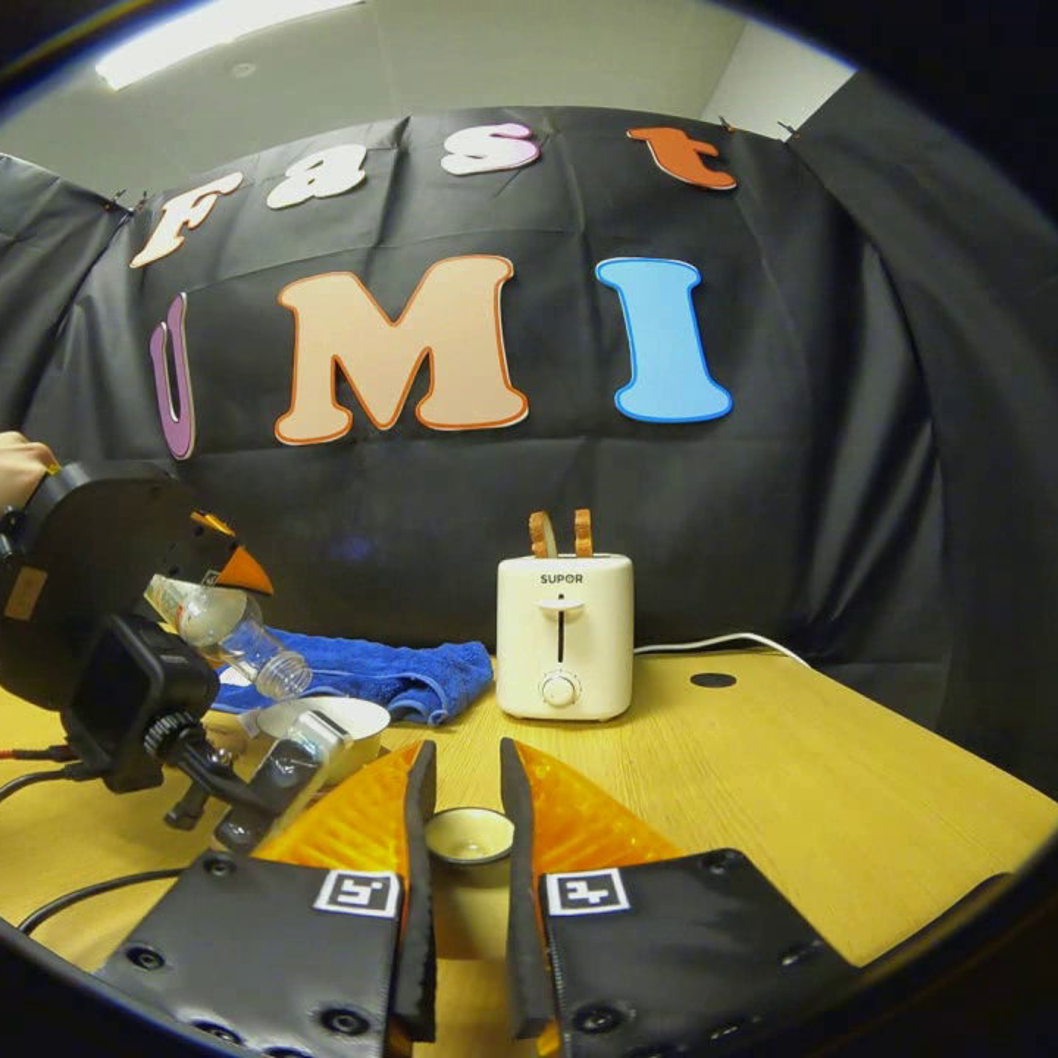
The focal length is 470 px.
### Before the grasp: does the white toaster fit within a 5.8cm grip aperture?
no

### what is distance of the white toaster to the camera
around 40.3cm

